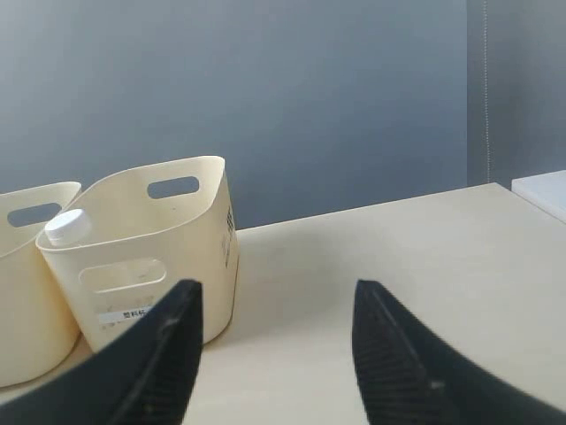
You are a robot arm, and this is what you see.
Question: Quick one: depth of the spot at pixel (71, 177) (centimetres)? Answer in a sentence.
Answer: The depth is 95.6 centimetres.

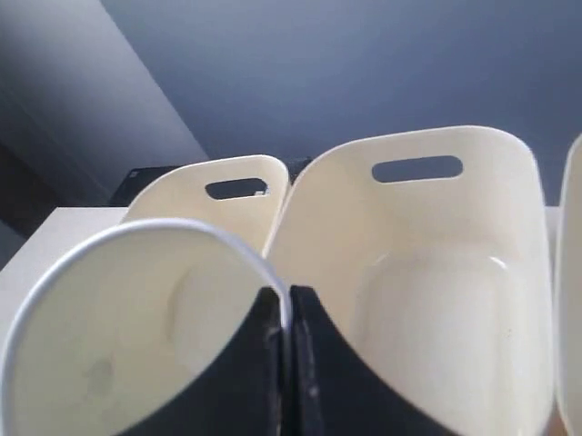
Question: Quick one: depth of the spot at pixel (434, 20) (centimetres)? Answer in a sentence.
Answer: The depth is 62.8 centimetres.

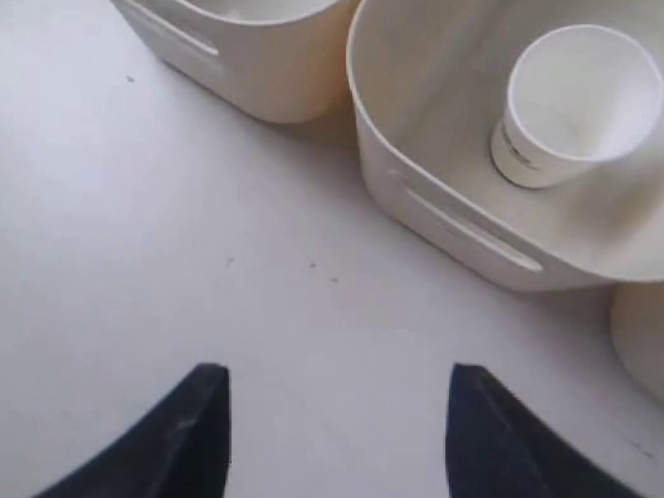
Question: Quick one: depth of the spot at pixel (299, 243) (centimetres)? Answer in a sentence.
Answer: The depth is 38.4 centimetres.

